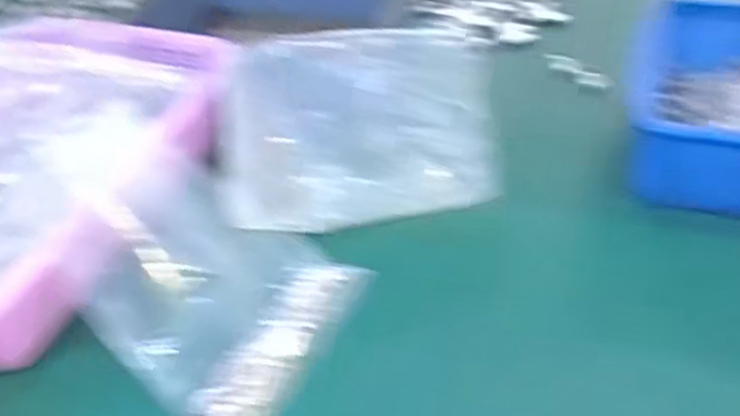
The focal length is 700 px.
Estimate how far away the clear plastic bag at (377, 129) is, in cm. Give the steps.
Edges: (220, 133), (495, 135)
Real span ≈ 19.0 cm
Span in pixels = √((495 - 220)² + (135 - 133)²) = 275 px
Distance = focal length × real span / span in pixels = 700 × 19.0 / 275 = 48.4 cm
